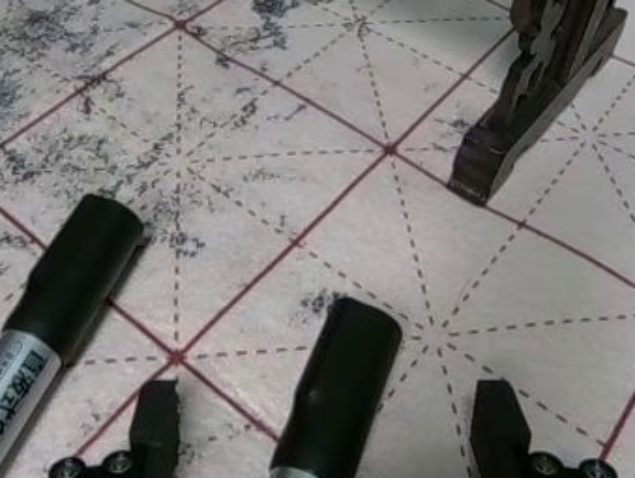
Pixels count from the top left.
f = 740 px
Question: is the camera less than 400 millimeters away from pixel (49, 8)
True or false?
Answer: true

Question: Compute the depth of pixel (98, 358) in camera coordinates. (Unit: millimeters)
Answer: 198 millimeters

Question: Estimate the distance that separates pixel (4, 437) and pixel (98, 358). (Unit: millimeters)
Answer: 32 millimeters

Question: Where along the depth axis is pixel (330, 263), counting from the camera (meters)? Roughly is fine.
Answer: 0.22 meters

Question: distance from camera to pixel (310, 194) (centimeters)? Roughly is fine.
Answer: 24 centimeters

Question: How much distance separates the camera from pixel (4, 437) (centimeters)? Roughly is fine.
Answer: 17 centimeters

